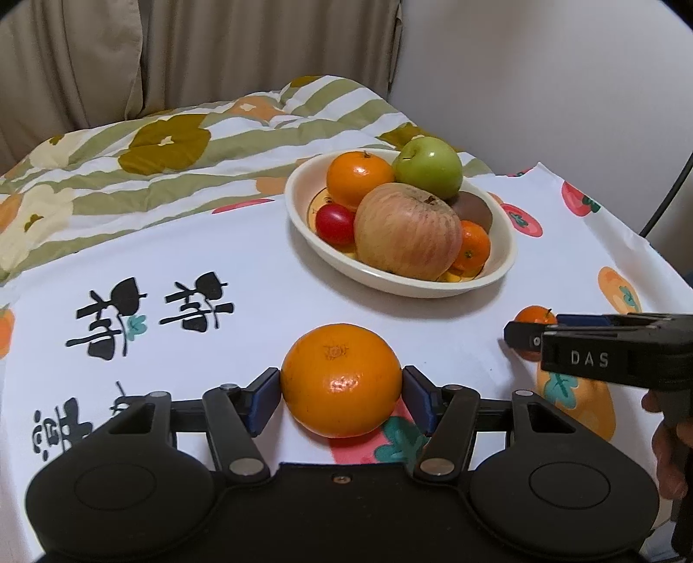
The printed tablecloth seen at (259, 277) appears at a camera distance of 22.8 cm.
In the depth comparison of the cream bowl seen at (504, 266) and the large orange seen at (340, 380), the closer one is the large orange.
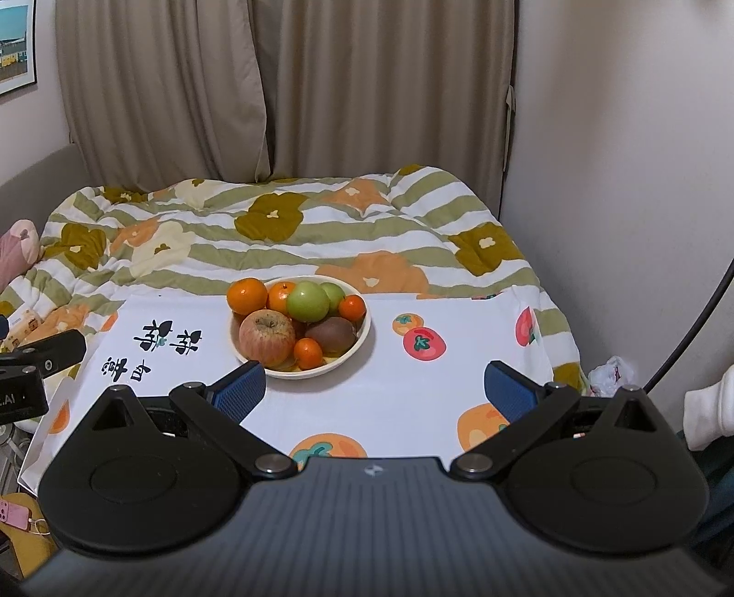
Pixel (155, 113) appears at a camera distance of 117.2 cm.
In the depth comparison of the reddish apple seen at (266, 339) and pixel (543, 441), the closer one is pixel (543, 441).
